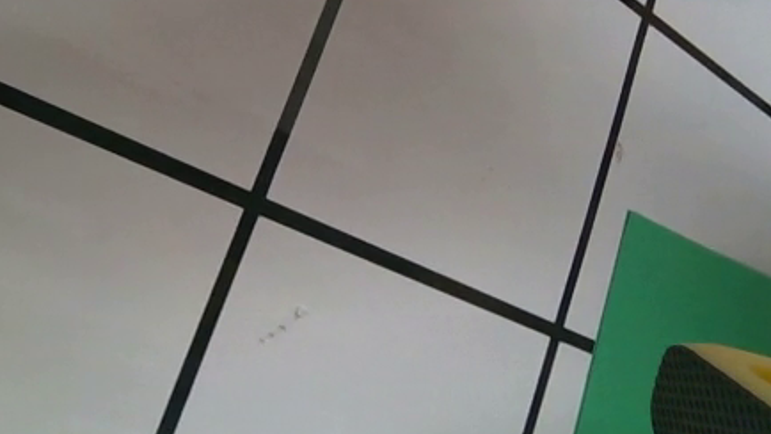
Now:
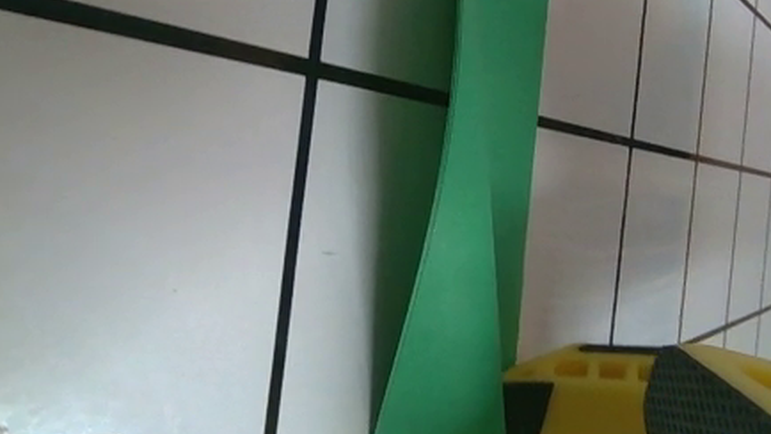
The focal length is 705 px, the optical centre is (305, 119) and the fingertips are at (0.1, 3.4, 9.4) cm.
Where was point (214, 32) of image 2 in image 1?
[493, 294]
